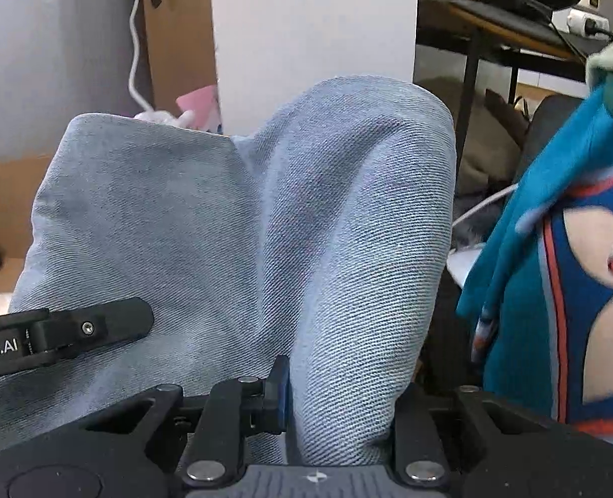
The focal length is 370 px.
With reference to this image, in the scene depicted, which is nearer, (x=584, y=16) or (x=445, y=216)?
(x=445, y=216)

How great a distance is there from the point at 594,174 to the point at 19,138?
0.81 metres

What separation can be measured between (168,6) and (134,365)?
2.479 ft

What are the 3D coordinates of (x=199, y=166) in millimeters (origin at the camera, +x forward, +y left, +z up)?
(168, 50, 39)

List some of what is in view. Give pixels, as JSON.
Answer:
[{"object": "blue denim", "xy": [272, 245]}]

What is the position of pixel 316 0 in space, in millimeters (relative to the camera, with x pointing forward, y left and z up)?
(365, -9, 289)

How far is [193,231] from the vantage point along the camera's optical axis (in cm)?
16.0

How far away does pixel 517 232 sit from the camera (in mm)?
206

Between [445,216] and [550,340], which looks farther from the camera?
[550,340]

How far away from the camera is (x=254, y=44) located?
39.9cm

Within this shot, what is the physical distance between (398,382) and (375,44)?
41.6 centimetres

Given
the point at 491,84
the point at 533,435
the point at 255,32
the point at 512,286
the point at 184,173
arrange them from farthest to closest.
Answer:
the point at 491,84 → the point at 255,32 → the point at 512,286 → the point at 184,173 → the point at 533,435

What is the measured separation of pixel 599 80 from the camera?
0.14 meters

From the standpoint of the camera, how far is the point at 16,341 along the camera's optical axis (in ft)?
0.34

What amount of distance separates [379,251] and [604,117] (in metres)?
0.15

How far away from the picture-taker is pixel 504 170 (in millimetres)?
714

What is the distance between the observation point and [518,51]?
603mm

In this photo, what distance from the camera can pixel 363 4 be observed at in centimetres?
36.4
